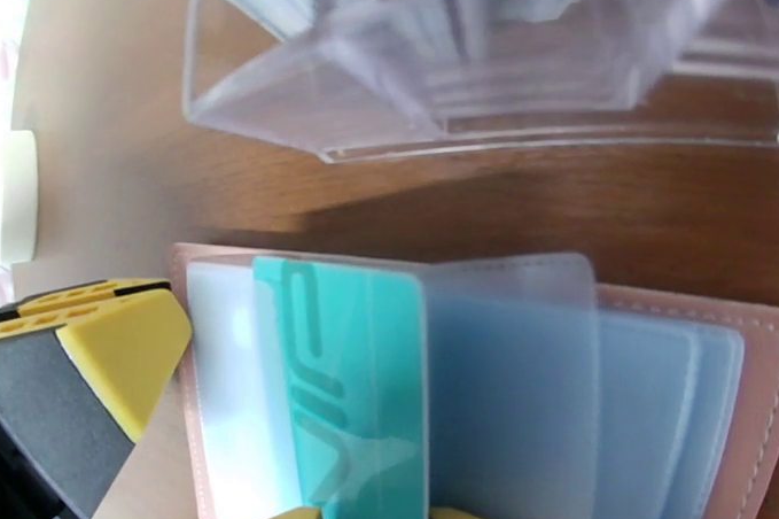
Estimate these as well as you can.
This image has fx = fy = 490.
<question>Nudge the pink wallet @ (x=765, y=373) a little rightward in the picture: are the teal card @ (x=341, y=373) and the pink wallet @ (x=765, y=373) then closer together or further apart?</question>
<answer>Further apart</answer>
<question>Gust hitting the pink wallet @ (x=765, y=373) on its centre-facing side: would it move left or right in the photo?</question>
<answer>Right</answer>
